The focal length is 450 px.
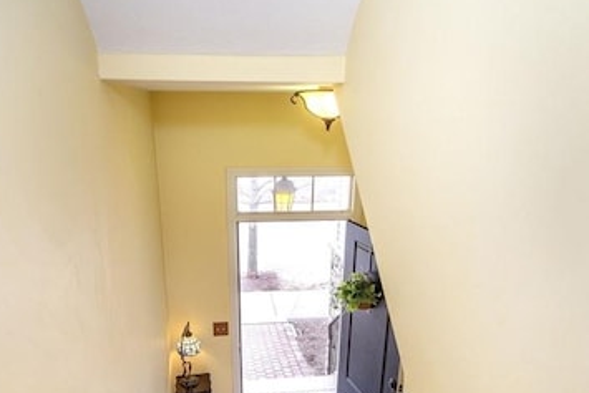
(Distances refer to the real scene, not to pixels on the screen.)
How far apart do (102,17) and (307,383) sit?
15.3 ft

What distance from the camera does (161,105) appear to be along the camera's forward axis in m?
3.38

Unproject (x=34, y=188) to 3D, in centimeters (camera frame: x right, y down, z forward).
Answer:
(-67, -2, 111)

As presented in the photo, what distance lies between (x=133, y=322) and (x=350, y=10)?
1.75m

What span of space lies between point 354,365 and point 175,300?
162 centimetres

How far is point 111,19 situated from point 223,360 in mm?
3061

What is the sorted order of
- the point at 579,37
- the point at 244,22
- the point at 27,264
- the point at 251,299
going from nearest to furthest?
1. the point at 579,37
2. the point at 27,264
3. the point at 244,22
4. the point at 251,299

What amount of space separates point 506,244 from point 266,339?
6.00 meters

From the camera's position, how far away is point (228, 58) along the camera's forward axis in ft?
5.99

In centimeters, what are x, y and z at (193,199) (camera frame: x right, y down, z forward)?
(-83, 5, 358)

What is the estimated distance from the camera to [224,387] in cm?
393

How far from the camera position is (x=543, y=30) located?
788mm

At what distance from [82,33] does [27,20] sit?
1.45 feet

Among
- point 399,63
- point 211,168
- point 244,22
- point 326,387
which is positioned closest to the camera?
point 399,63

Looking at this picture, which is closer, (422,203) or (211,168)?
(422,203)

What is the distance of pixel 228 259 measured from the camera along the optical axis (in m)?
3.73

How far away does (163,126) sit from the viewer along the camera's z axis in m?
3.41

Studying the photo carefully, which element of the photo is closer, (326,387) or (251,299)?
(326,387)

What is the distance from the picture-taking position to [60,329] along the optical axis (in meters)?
1.22

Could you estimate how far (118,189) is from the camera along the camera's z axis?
2039mm

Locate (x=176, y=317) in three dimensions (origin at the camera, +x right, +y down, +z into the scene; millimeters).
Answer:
(-1033, 1065, 3714)

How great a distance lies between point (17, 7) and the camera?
110 cm

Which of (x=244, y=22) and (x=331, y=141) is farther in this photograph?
(x=331, y=141)
